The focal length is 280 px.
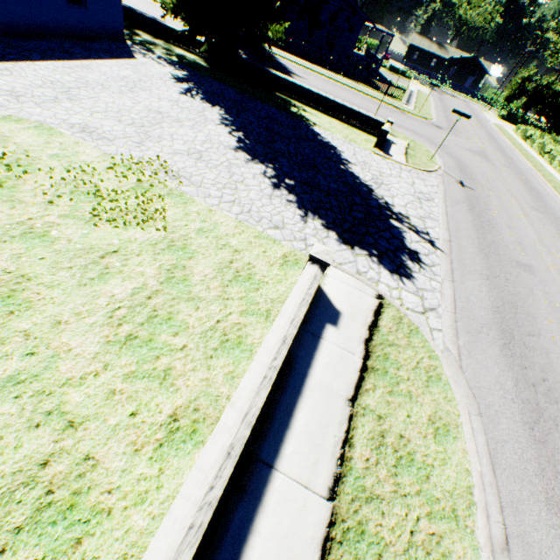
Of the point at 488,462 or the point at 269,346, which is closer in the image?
the point at 269,346

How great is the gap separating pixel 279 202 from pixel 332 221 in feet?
5.36

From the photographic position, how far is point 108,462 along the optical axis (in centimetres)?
316

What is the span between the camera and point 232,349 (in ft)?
14.9

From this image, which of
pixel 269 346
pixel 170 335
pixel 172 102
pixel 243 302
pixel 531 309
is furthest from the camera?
pixel 172 102

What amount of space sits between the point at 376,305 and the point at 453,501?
3.37 metres

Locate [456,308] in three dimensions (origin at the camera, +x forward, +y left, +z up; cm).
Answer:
(701, -442, -71)

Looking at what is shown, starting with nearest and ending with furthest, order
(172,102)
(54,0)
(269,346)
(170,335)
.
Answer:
(269,346)
(170,335)
(172,102)
(54,0)

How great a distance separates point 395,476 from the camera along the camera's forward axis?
383 cm

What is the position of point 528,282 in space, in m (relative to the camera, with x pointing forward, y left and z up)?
(9.16, -8.14, -0.07)

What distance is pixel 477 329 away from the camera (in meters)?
6.68

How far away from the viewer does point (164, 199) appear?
6684 mm

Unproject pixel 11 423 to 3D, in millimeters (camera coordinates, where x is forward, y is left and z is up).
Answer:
(3150, 3017, -1619)

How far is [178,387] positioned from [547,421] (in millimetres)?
6812

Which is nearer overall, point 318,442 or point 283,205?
point 318,442

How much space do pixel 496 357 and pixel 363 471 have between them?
14.7 ft

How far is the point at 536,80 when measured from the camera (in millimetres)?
44656

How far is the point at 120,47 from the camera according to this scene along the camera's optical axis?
1391cm

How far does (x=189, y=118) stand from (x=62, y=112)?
3893mm

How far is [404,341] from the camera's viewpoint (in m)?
5.61

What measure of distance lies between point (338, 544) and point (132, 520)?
226cm

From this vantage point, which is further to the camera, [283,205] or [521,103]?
[521,103]

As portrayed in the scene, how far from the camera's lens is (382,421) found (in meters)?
4.32
